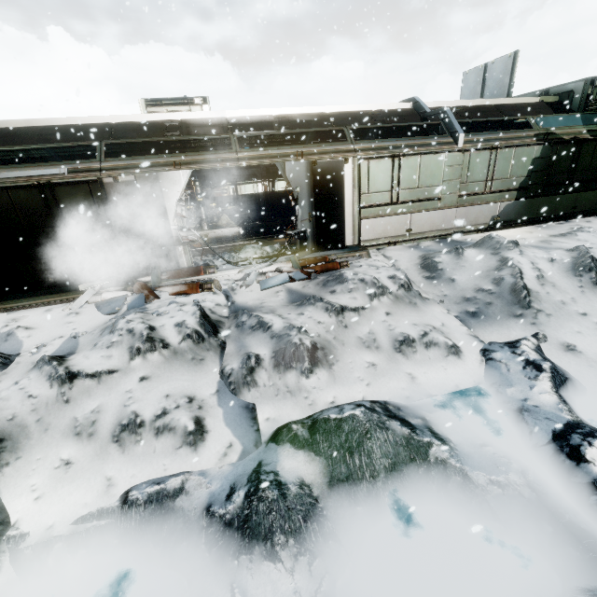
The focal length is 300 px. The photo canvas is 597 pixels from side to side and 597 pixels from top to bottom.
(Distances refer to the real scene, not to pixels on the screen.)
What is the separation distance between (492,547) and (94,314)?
27.3ft

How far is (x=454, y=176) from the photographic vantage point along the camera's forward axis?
9.93 meters

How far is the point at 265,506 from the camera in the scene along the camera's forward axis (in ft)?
11.1

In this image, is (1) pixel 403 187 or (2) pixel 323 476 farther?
(1) pixel 403 187

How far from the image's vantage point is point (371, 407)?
14.7ft

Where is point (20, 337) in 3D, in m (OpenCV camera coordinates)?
(-5.96, 0.83, 6.39)

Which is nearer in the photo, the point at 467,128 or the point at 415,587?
the point at 415,587

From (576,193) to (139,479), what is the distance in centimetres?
1611

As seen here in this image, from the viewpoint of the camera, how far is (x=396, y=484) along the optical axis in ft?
12.4

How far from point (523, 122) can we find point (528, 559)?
18.5 m

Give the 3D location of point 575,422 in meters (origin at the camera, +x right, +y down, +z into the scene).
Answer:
(3.90, 1.74, 4.21)

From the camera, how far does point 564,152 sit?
10617 mm

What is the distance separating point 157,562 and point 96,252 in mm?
7512

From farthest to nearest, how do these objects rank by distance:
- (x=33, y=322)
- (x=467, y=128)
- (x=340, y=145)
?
(x=467, y=128) > (x=340, y=145) > (x=33, y=322)

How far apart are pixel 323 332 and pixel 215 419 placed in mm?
2498

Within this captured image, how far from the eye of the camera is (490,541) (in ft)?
10.9

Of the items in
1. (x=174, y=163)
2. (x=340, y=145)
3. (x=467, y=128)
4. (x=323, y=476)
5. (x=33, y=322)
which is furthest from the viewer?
(x=467, y=128)

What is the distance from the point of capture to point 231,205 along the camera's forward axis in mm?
16438

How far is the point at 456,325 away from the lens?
6672 mm

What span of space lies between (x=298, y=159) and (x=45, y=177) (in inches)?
260

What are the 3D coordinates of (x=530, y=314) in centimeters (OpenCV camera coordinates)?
(507, 36, 653)

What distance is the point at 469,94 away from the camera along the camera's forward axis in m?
17.5

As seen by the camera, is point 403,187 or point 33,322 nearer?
point 33,322
